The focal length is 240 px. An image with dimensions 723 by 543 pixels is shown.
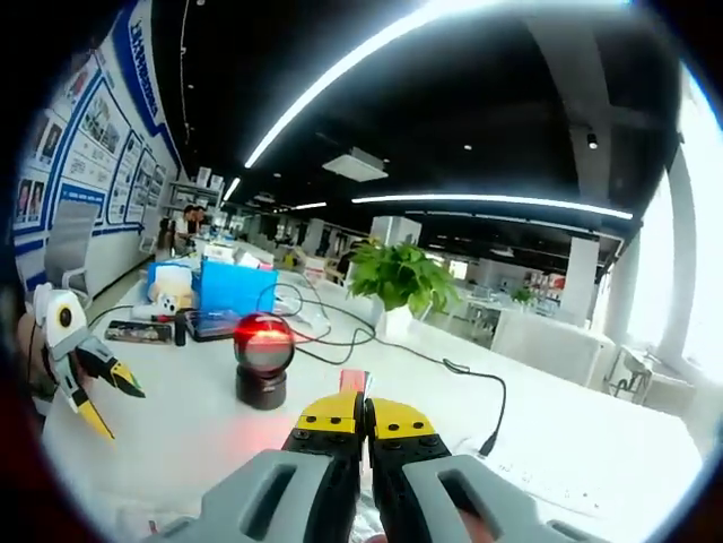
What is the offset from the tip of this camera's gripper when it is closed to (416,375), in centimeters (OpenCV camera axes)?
(8.2, 16.8, 39.5)

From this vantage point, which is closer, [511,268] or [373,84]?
[373,84]

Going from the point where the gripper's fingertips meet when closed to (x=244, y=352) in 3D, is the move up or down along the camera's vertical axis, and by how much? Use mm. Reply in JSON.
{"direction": "down", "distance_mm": 41}

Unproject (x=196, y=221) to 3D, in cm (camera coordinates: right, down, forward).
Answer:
(-306.4, -98.6, 314.2)

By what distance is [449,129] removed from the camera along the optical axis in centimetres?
241.9

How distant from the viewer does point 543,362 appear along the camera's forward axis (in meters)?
0.713

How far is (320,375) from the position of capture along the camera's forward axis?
43.1 centimetres

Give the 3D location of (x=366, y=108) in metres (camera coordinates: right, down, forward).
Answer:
(-0.118, -2.108, 2.408)

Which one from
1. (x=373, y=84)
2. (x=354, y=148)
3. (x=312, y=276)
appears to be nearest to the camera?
(x=312, y=276)

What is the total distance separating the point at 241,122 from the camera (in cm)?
285.4

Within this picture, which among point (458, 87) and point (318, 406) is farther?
point (458, 87)

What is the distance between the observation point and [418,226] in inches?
211.21

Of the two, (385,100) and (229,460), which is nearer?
(229,460)

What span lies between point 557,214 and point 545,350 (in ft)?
13.541

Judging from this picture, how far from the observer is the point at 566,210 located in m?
3.173

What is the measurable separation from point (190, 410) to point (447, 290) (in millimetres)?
724

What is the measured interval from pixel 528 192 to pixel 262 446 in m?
4.139

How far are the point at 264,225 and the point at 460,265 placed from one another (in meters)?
4.751

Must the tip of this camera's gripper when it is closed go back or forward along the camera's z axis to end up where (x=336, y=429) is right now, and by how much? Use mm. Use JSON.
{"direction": "back", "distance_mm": 56}

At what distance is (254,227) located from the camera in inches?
215.25

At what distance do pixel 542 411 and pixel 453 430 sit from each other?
26.5cm

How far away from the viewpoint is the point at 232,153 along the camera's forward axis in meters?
4.002

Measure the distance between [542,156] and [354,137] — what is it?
2.683 metres

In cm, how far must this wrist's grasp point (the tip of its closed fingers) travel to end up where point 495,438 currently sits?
26.6

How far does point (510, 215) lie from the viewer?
4.298 meters

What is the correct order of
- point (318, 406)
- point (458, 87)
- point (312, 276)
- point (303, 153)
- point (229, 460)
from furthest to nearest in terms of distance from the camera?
point (303, 153) > point (458, 87) > point (312, 276) > point (229, 460) > point (318, 406)

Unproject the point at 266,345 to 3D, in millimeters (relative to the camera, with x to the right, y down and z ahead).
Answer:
(-145, 88, 284)
